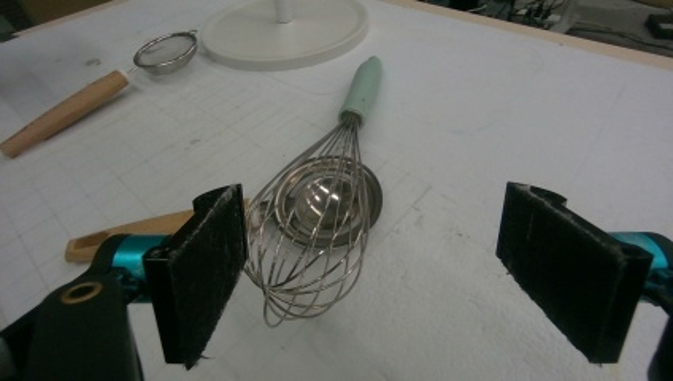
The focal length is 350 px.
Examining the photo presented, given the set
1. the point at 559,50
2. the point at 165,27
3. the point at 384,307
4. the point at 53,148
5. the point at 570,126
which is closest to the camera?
the point at 384,307

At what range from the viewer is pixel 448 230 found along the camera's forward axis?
8.48 inches

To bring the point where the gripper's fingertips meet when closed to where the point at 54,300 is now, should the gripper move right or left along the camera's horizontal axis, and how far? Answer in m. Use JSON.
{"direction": "left", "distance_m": 0.057}

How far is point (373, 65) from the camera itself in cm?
32.5

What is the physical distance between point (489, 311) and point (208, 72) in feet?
1.153

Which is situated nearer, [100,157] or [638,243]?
[638,243]

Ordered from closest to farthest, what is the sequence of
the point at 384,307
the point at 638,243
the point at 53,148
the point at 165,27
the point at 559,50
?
the point at 638,243
the point at 384,307
the point at 53,148
the point at 559,50
the point at 165,27

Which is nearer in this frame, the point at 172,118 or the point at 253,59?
the point at 172,118

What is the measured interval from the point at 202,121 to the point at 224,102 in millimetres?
32

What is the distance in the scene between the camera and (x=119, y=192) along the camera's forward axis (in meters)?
0.259

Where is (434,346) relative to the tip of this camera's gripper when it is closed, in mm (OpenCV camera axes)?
(39, 72, 58)

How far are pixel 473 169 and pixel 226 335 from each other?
0.638ft

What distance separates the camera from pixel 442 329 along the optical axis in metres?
0.176

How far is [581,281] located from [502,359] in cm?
11.6

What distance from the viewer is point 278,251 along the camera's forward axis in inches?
8.18

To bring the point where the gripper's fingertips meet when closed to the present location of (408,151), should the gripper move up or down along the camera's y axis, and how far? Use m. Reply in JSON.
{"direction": "up", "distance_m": 0.036}

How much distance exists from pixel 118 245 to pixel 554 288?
9.9 centimetres

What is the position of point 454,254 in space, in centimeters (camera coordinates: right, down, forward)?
(7.0, 3.9, 20.4)

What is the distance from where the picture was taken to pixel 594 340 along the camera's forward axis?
0.222ft

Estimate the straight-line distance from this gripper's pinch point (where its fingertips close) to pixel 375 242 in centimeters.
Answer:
10.6

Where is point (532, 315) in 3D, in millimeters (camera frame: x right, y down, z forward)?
(101, 65, 177)

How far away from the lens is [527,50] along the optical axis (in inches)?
14.14

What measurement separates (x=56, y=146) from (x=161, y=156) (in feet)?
0.347

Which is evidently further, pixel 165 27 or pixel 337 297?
pixel 165 27

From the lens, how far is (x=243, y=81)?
356 mm

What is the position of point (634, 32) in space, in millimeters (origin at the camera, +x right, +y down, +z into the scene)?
(1369, -723, 1579)

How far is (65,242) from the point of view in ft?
0.757
